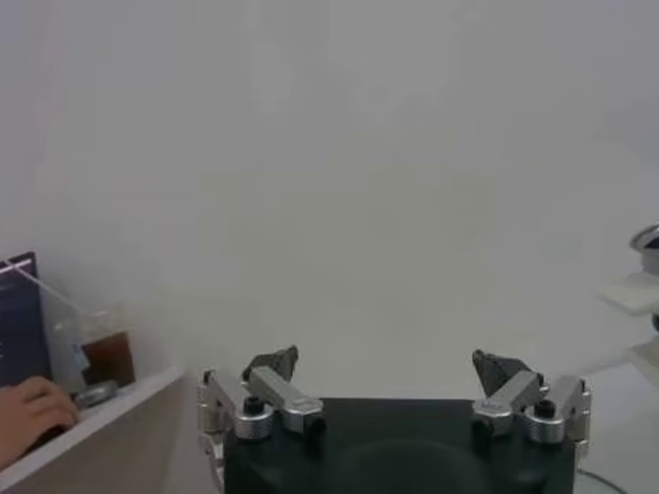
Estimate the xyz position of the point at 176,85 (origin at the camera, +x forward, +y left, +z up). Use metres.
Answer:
(0.704, 0.235, 0.249)

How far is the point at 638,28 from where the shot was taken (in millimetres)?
585

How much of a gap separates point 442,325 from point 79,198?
0.62 meters

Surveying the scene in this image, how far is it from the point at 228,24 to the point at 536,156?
499 mm

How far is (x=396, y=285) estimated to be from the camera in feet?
2.21

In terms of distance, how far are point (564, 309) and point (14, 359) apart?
867 millimetres

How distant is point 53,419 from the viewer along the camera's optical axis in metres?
0.52

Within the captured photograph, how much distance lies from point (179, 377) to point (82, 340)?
0.16m

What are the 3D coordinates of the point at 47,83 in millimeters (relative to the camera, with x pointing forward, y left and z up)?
(741, 446, 259)

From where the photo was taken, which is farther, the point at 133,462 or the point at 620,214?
the point at 133,462

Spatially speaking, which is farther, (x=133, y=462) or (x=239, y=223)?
(x=133, y=462)

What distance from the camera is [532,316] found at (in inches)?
25.30

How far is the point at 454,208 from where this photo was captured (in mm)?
647

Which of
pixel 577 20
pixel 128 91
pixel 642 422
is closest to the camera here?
pixel 642 422

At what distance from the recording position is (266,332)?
0.72 metres

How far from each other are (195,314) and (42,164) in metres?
0.35

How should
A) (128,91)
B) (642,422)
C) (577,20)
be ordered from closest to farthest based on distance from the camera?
(642,422)
(577,20)
(128,91)

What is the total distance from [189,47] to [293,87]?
17.3 centimetres

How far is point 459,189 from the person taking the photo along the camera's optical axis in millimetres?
642

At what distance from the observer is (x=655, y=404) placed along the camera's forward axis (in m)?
0.49

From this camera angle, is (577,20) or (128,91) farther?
(128,91)

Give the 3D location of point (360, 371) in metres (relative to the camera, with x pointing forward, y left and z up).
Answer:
(0.701, -0.050, -0.198)

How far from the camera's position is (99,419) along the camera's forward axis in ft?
1.86
